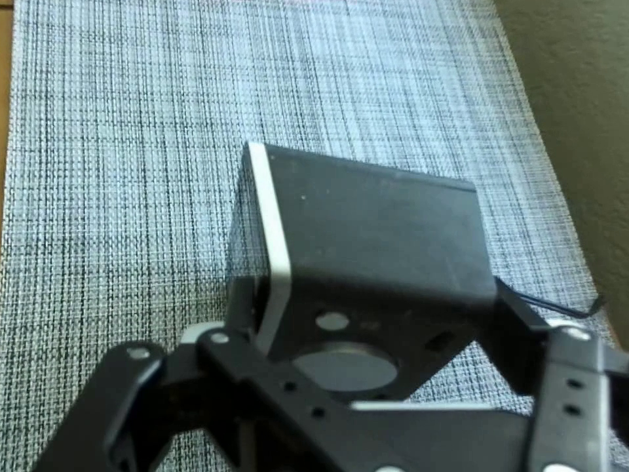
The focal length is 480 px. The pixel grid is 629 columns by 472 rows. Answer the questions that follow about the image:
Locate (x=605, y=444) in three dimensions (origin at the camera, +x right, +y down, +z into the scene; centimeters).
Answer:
(4.6, 3.3, 8.1)

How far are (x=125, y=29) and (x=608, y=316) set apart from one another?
32.8cm

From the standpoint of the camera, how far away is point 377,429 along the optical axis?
0.291 ft

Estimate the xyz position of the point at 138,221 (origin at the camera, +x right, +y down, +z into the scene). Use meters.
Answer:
(-0.087, -0.007, 0.231)

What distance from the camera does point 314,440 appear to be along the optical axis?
3.05 inches

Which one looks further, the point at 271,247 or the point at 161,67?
the point at 161,67

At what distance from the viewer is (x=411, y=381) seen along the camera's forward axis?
7.09 inches

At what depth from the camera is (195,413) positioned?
0.377 ft

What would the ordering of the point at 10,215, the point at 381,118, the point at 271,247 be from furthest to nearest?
1. the point at 381,118
2. the point at 10,215
3. the point at 271,247

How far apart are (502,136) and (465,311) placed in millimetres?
216

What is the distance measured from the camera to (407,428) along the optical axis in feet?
0.301

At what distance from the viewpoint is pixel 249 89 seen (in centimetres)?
27.9

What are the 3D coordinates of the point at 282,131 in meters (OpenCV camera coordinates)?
(-0.019, -0.060, 0.276)

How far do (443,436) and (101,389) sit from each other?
68 millimetres

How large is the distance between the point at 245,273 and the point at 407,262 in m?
0.055

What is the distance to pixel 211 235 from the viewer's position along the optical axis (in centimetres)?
24.0

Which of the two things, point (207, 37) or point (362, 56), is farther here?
point (362, 56)

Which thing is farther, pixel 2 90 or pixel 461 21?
pixel 461 21

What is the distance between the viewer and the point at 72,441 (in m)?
0.082

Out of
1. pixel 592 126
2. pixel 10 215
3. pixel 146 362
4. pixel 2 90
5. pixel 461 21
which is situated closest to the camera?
pixel 146 362

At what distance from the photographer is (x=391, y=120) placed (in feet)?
0.994

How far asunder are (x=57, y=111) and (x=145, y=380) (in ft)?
0.631
